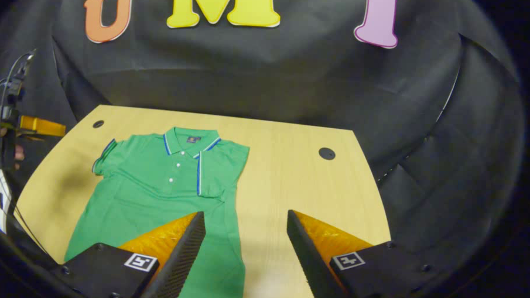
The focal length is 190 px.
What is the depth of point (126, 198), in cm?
34.8
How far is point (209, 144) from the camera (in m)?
0.53
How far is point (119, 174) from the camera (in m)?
0.42
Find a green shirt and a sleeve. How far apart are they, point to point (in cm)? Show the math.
Green shirt: pixel (170, 171), depth ≈ 43.8 cm
Sleeve: pixel (222, 161), depth ≈ 47.7 cm
Gap in the image plane ≈ 13.2 cm
Depth gap = 47.7 - 43.8 = 3.9 cm
Distance = √(gap in the image plane² + depth gap²) = √(13.2² + 3.9²) = 13.8 cm
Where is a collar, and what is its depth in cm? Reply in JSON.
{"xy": [209, 135], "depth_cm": 56.2}
